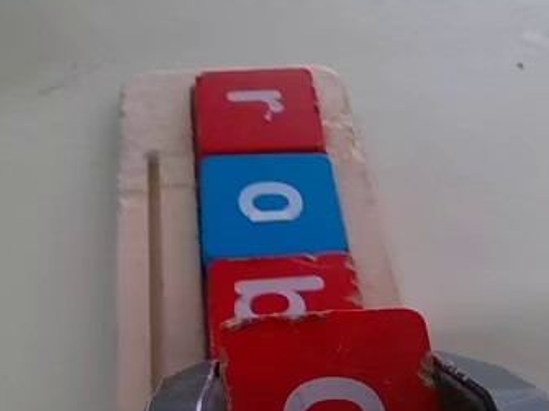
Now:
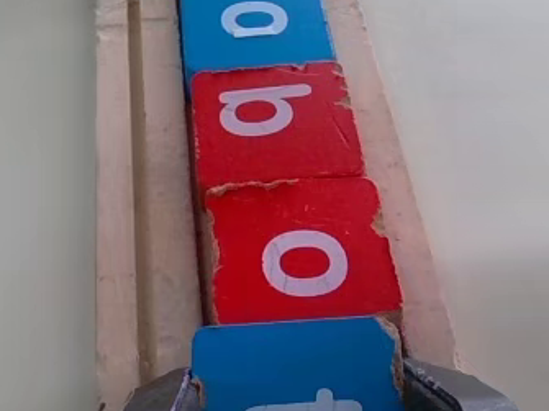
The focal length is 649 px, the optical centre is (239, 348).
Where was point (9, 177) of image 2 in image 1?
[32, 349]
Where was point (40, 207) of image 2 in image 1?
[63, 382]
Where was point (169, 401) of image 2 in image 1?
on the gripper
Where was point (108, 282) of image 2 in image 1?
out of view
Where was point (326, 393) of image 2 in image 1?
moved
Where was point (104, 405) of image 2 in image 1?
out of view
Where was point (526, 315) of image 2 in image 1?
out of view
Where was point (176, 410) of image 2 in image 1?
on the gripper
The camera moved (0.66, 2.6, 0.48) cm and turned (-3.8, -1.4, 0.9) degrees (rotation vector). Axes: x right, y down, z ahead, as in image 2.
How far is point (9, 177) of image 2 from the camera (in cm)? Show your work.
Match in image 1: (32, 349)
Lens distortion: small
Without the rotation = (32, 349) rotated by (3.8, 1.4, -0.9) degrees = (49, 309)
Shift in y = 309 - 177 = 132 px
Pixels from centre = 309 - 348 = -39 px
Depth = (focal length * move down - pixels from centre * move ahead) / shift = (649 * 2.6 - (-39) * 0.48) / 132 = (1687.4 - (-18.72)) / 132 = 1706.12 / 132 = 12.9 cm
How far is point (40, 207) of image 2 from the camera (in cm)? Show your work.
Match in image 1: (63, 382)
Lens distortion: small
Without the rotation = (63, 382) rotated by (3.8, 1.4, -0.9) degrees = (80, 341)
Shift in y = 341 - 207 = 134 px
Pixels from centre = 341 - 348 = -7 px
Depth = (focal length * move down - pixels from centre * move ahead) / shift = (649 * 2.6 - (-7) * 0.48) / 134 = (1687.4 - (-3.36)) / 134 = 1690.76 / 134 = 12.6 cm
